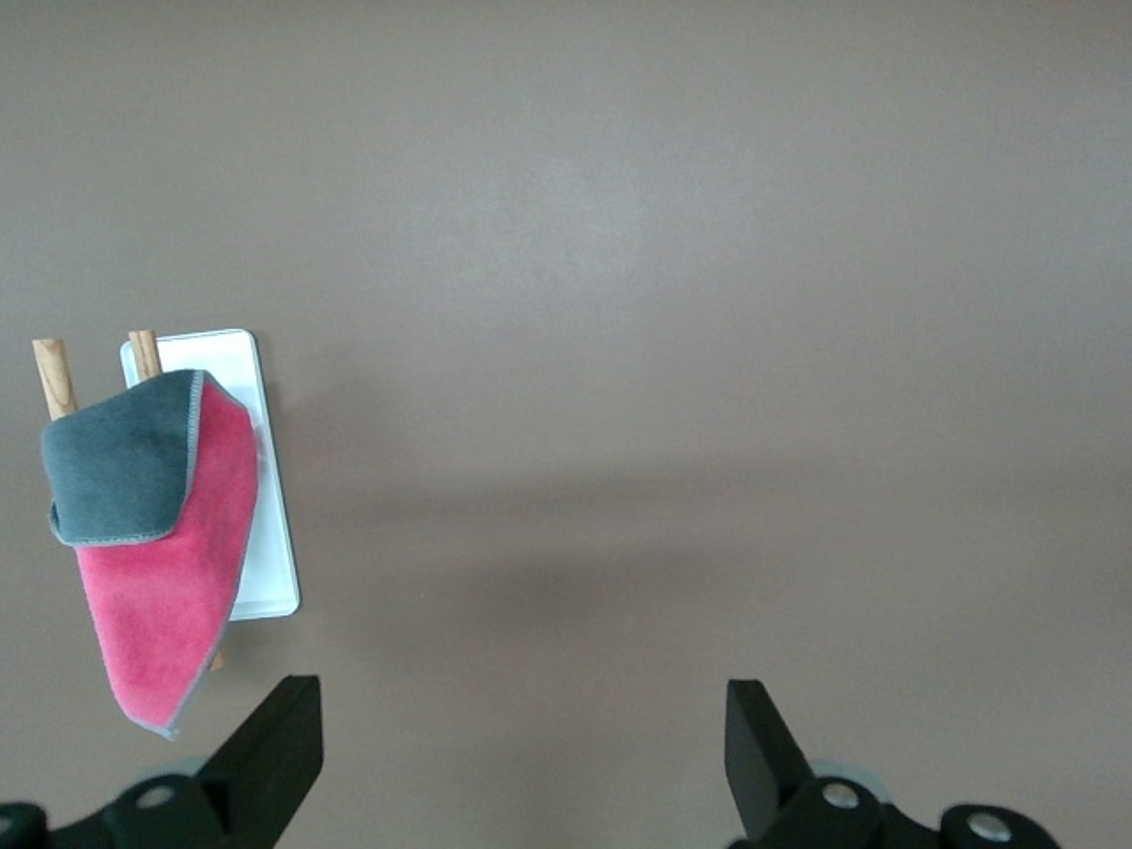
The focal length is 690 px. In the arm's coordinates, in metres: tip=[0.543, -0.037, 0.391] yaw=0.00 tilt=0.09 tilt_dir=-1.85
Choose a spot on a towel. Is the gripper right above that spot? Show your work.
Towel: pixel (160, 549)
Going straight down, the gripper lands at: (570, 426)
Gap right in the image ≈ -0.270 m
Gap up in the image ≈ -0.058 m
Image right, in the arm's axes = (cos(yaw), sin(yaw)) = (cos(0.00), sin(0.00)) = (1.000, 0.000)
Image up, in the arm's axes = (-sin(yaw), cos(yaw)) = (0.000, 1.000)
Move = gap right × image right + gap up × image up = -0.270 × (1.000, 0.000) + (-0.058) × (0.000, 1.000) = (-0.270, -0.058) m
New position = tip + move = (0.543, -0.037) + (-0.270, -0.058) = (0.273, -0.095) m
Distance to move = √((-0.270)² + (-0.058)²) = 0.276 m
Lined up (within 0.02 m)? 0.276 ≥ 0.02, so no
